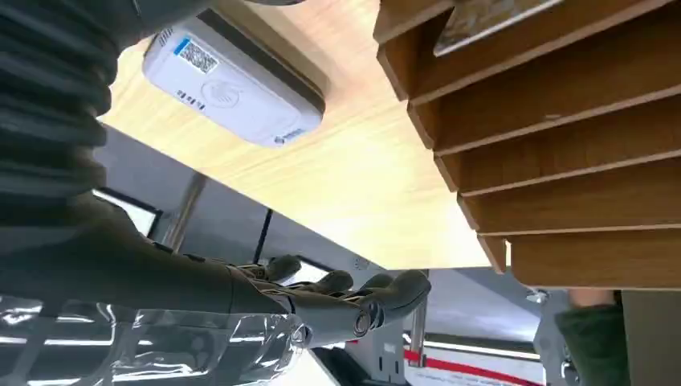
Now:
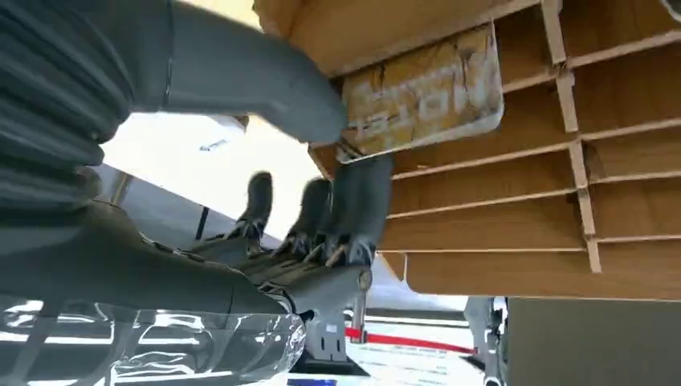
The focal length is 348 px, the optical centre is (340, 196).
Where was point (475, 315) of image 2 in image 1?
[547, 347]
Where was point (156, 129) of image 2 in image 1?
[235, 119]
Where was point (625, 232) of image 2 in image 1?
out of view
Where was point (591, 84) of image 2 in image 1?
out of view
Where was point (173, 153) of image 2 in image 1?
[247, 151]
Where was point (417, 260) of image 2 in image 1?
[524, 247]
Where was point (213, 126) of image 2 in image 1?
[290, 113]
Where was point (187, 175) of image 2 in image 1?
[258, 175]
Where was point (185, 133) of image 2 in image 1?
[262, 122]
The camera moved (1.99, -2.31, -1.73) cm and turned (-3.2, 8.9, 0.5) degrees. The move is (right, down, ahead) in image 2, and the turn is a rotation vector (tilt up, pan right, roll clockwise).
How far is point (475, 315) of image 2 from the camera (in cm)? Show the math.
Match in image 1: (547, 347)
Lens distortion: small
With the camera's turn undone = (547, 347) rotated by (3.2, -8.9, -0.5) degrees = (477, 313)
Shift in x = 477 − 475 = 2 px, too small to triangulate
Estimated depth ≈ 329.5 cm
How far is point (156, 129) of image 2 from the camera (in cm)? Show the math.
Match in image 1: (235, 119)
Lens distortion: small
With the camera's turn undone = (235, 119) rotated by (3.2, -8.9, -0.5) degrees = (170, 94)
Shift in y = 94 − 129 = -35 px
Pixels from centre = 94 − 196 = -102 px
Depth = (focal length × move down − pixels from centre × move ahead) ÷ shift = (348 × (-2.31) − (-102) × (-1.73)) ÷ (-35) = (-803.88 − 176.46) ÷ (-35) = -980.34 ÷ (-35) = 28.0 cm
